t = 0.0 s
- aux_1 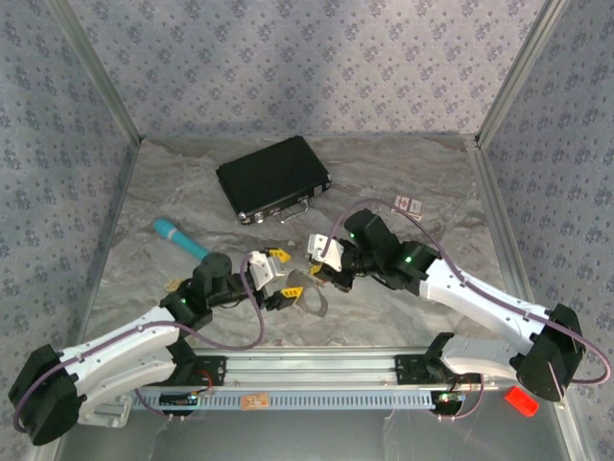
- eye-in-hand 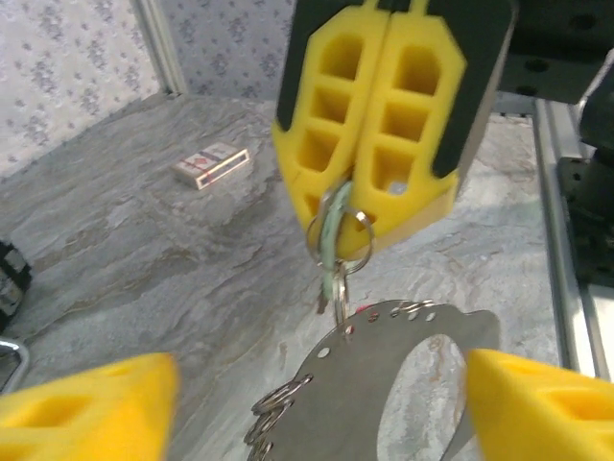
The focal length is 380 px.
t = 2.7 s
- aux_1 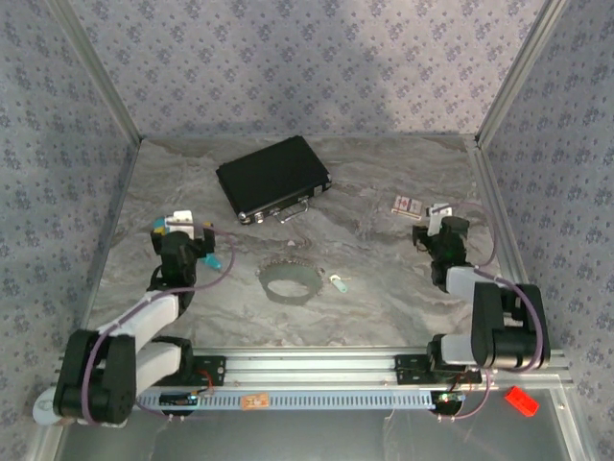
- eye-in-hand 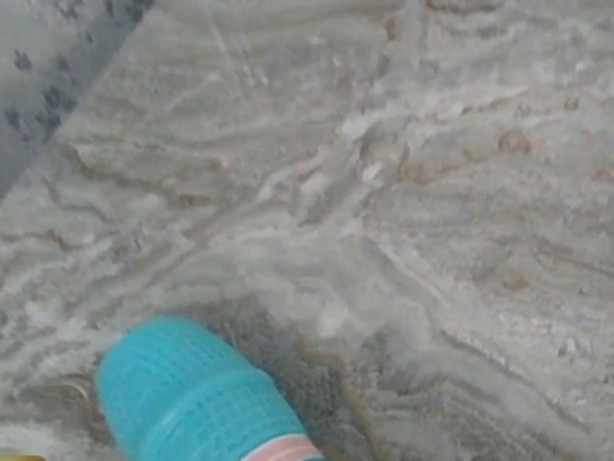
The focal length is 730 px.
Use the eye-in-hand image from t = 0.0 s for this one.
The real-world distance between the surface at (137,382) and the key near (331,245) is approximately 5.5 centimetres.
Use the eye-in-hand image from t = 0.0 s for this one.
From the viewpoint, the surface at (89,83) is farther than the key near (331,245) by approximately 57.3 centimetres.
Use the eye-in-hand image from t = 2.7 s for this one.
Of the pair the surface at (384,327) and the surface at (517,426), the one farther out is the surface at (384,327).
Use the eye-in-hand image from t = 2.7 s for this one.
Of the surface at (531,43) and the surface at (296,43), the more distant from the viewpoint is the surface at (296,43).
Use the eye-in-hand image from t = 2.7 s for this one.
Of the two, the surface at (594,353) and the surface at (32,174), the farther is the surface at (32,174).
